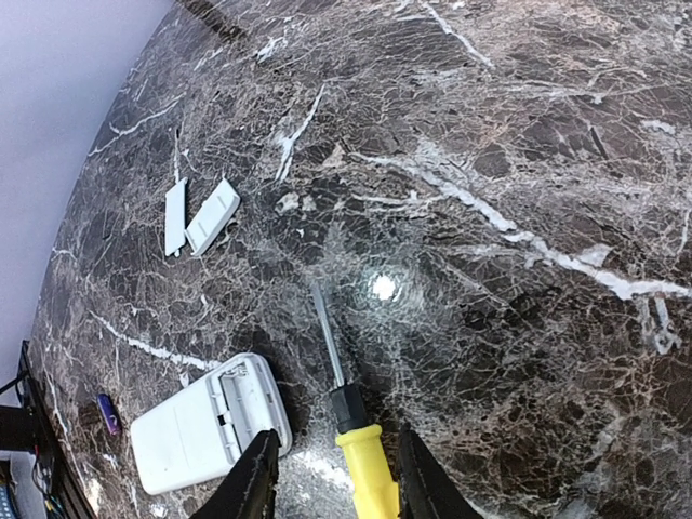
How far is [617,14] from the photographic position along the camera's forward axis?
12.5cm

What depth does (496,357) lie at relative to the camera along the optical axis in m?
0.128

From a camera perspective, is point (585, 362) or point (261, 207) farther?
point (261, 207)

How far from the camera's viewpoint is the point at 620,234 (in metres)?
0.112

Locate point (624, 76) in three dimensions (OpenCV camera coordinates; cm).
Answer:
(13.3, -8.5, 12.0)

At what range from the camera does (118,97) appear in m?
0.492

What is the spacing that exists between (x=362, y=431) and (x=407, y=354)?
0.037m

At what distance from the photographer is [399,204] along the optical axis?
6.61 inches

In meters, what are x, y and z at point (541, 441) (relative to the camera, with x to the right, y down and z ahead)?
(0.074, 0.066, 0.109)

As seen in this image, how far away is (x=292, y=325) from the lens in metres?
0.181

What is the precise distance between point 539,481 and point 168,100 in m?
0.442

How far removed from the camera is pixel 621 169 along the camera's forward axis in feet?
0.381

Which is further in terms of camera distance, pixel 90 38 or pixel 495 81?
pixel 90 38

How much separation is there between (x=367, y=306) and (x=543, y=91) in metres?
0.131

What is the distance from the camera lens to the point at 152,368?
23.8 centimetres

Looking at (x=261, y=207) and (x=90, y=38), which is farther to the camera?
(x=90, y=38)

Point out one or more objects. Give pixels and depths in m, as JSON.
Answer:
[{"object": "yellow-handled screwdriver", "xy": [362, 460], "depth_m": 0.127}, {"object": "purple battery", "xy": [106, 411], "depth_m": 0.250}]

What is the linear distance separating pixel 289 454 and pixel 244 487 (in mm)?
103
